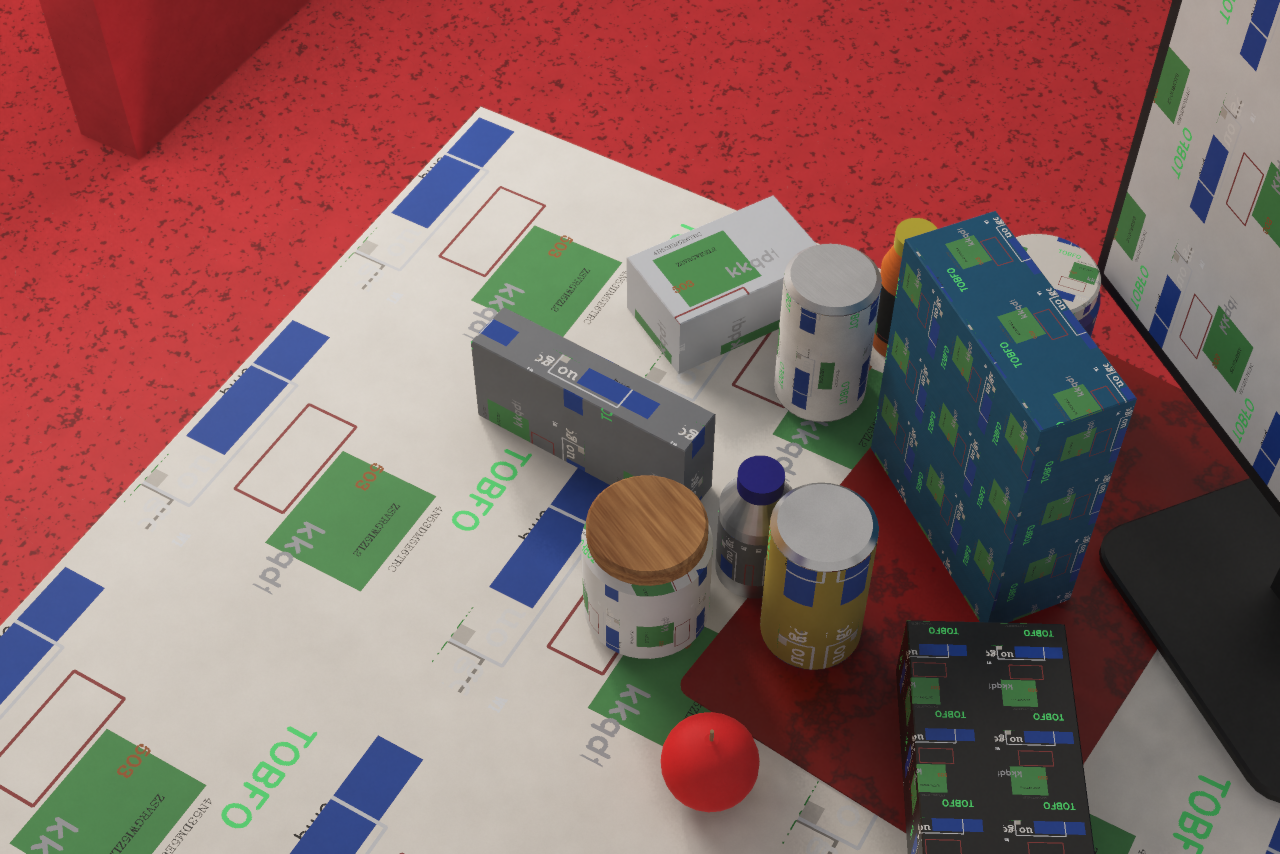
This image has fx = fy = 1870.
How far into the scene is the can @ (826, 331), counting from the camera (feet)? Leave out the unit. Answer: 4.1
Is point (943, 345) nearer the camera than the box @ (715, 283), or is it the reverse? Answer: point (943, 345)
Given point (861, 468) and point (581, 47), return the one farther from the camera. Answer: point (581, 47)
How far does point (866, 498) lie from the point of view of this shot (feet)? Leave out the unit. Answer: 4.2
Guess how far point (594, 429) is from the lens. Use feet. Leave out the unit. Answer: 4.1
Quick one: depth of point (458, 104) (feet)? Leave out the unit. Answer: 8.7
